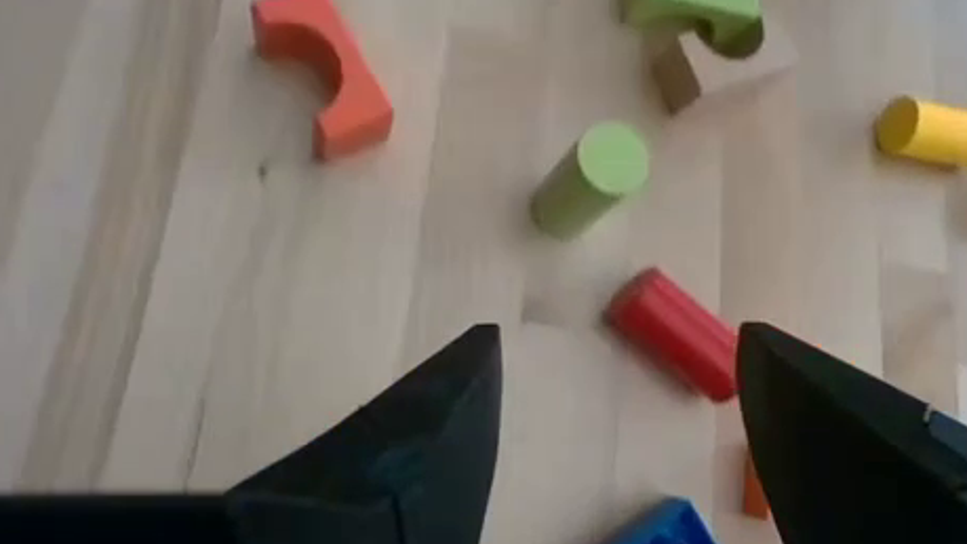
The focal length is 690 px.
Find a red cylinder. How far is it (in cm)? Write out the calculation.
Pixel: (673, 329)
Edge pixels: (657, 365), (704, 308)
Apparent size = √((704 − 657)² + (365 − 308)²) = 74 px
True size ≈ 3.2 cm
Distance from the camera = focal length × true size / apparent size = 690 × 3.2 / 74 = 29.8 cm
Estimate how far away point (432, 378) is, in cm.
8.4
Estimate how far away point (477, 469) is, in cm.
8.7
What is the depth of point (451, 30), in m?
0.308
